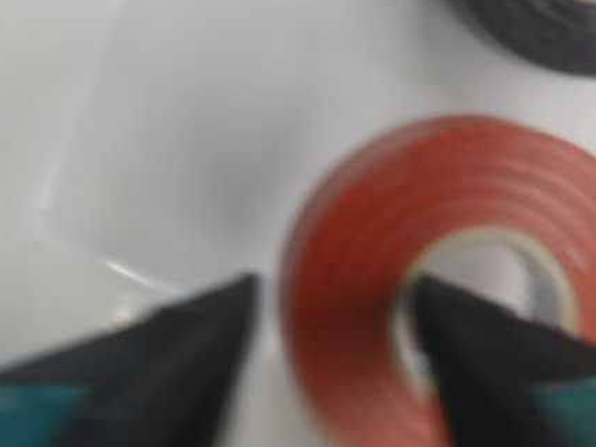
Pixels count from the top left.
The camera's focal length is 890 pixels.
what depth is the point at [497, 170] at
(in cm) Tell me briefly.
Approximately 14.3 cm.
what depth is the black tape at [566, 0] at
(in cm) Tell me briefly.
Approximately 18.1 cm.
what depth is the point at [71, 36] at
(in cm) Tell me briefly.
Approximately 19.8 cm.
what depth is the point at [144, 261] at
(in cm) Tell me briefly.
Approximately 21.3 cm.
what depth is the point at [142, 155] at
(in cm) Tell me briefly.
Approximately 20.9 cm.
what depth is the point at [230, 114] at
(in cm) Tell me briefly.
Approximately 20.7 cm.
Need to know if the point at [549, 50] is further from the camera than the point at [595, 215].
Yes.
How far apart are the point at [144, 261] and the black tape at [566, 0] in real space, point to point in cm? Tell me briefly.
It's about 11.1 cm.
